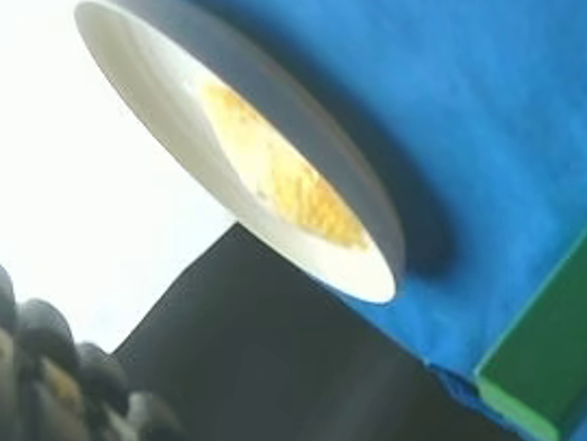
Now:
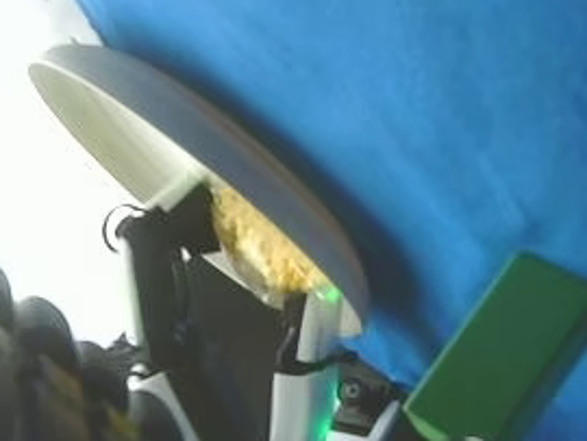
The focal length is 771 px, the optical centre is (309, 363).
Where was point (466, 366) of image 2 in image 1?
[543, 330]
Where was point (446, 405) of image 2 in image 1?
[522, 368]
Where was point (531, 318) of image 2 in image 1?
out of view
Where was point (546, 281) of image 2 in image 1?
out of view
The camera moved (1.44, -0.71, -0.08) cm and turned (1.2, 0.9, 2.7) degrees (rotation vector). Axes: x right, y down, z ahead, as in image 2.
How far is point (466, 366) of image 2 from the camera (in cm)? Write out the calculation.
In image 1: (543, 330)
Lens distortion: small
With the camera's turn undone = (543, 330) rotated by (-1.2, -0.9, -2.7) degrees = (528, 336)
Disparity in x = 528 − 466 = 62 px
Pixels from centre = 528 − 309 = 219 px
Depth = (focal length × move right − pixels from centre × move ahead) / disparity = (771 × 1.44 − 219 × (-0.08)) / 62 = (1110.24 − (-17.52)) / 62 = 1127.76 / 62 = 18.2 cm
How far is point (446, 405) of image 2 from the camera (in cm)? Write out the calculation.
In image 1: (522, 368)
Lens distortion: small
With the camera's turn undone = (522, 368) rotated by (-1.2, -0.9, -2.7) degrees = (509, 374)
Disparity in x = 509 − 446 = 63 px
Pixels from centre = 509 − 309 = 200 px
Depth = (focal length × move right − pixels from centre × move ahead) / disparity = (771 × 1.44 − 200 × (-0.08)) / 63 = (1110.24 − (-16)) / 63 = 1126.24 / 63 = 17.9 cm
